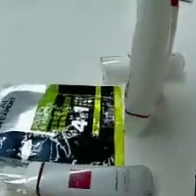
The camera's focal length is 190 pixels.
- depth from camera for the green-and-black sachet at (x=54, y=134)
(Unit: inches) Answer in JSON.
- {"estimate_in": 7.1}
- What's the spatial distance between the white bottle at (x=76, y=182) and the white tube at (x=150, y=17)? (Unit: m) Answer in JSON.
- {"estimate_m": 0.116}
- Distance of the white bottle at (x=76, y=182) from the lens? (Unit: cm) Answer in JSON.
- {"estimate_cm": 11.9}
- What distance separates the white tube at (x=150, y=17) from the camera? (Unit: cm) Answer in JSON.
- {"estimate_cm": 9.9}
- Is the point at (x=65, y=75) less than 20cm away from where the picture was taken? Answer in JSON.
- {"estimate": false}
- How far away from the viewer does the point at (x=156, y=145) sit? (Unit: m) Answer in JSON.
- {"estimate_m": 0.175}
